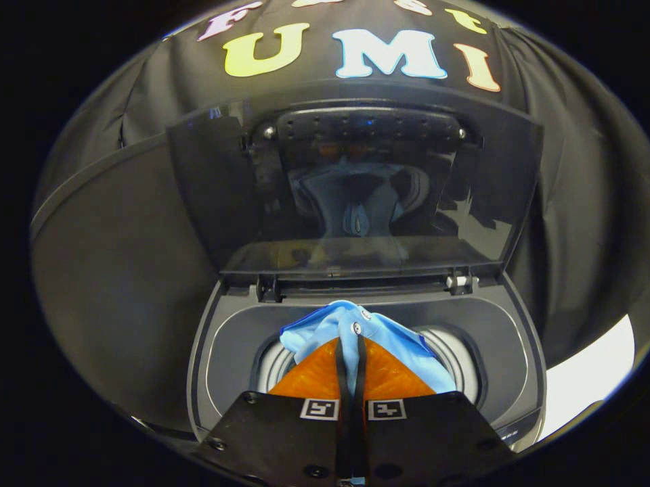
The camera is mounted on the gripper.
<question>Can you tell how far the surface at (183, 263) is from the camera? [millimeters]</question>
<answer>Roughly 228 millimeters</answer>
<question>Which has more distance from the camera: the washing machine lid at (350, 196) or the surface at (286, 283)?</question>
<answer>The surface at (286, 283)</answer>
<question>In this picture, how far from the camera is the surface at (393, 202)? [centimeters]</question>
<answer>Roughly 18.6 centimeters</answer>
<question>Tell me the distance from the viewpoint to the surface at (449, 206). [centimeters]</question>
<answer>Roughly 18.1 centimeters</answer>
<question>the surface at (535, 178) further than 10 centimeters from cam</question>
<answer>Yes</answer>
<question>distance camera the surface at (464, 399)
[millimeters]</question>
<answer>Roughly 49 millimeters</answer>
